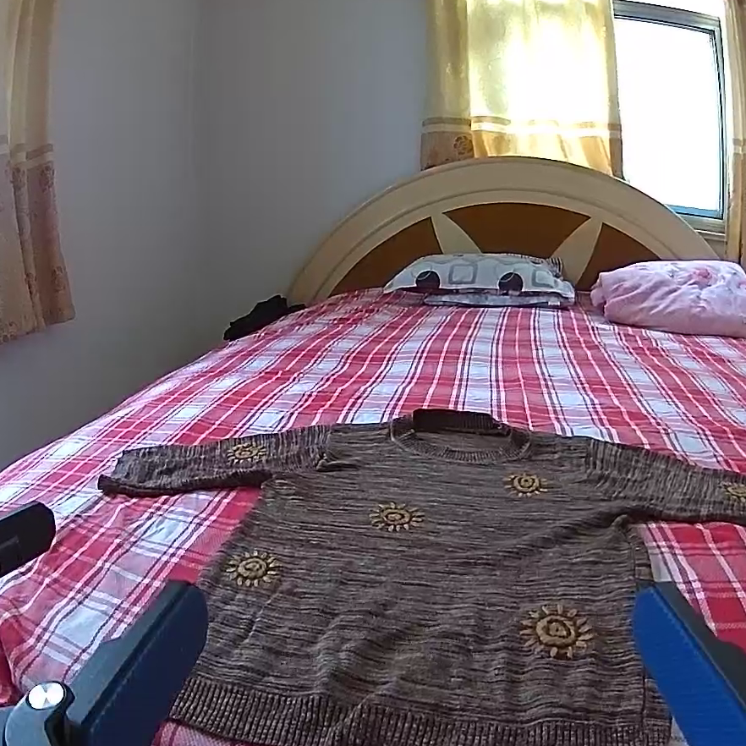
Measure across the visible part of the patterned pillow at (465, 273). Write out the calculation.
Physical size ≈ 54.6 cm
Edge pixels: (403, 270), (565, 279)
Size in pixels = √((565 − 403)² + (279 − 270)²) = 162 px
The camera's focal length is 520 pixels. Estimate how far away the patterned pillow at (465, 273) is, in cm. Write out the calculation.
Distance = focal length × physical size ÷ size in pixels = 520 × 54.6 ÷ 162 = 175.3 cm
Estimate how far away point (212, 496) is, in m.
0.589
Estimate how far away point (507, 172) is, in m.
1.786
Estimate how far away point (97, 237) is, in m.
1.530
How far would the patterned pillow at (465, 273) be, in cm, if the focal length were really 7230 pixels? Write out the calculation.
Distance = focal length × physical size ÷ size in pixels = 7230 × 54.6 ÷ 162 = 2436.8 cm
